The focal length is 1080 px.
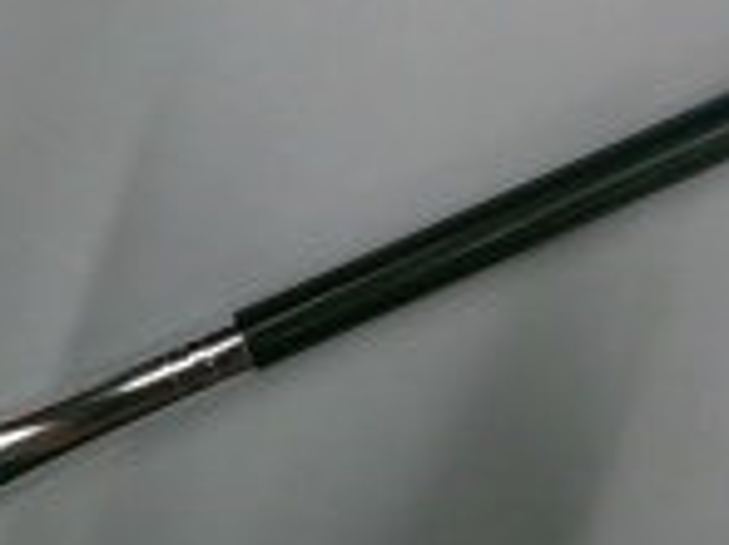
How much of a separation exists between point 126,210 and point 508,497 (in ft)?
0.188

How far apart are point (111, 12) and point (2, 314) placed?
3.9cm

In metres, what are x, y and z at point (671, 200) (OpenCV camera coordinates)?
(0.037, -0.009, 0.134)

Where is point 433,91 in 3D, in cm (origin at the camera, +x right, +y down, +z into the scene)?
(0.8, -2.2, 13.1)

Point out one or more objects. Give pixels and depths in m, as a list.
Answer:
- thin black brush (468,235): 0.129 m
- shiny metal ferrule (96,413): 0.127 m

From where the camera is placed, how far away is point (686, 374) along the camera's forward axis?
0.439ft

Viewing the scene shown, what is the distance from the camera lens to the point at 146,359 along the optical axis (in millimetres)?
128

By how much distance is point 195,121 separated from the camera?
0.423 feet

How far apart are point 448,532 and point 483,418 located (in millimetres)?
14

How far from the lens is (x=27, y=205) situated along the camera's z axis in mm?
127

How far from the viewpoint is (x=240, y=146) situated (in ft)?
0.425

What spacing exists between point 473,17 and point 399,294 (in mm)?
35

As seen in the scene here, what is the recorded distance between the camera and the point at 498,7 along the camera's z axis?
0.132 metres

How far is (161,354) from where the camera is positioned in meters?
0.128

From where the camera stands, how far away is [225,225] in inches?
5.09
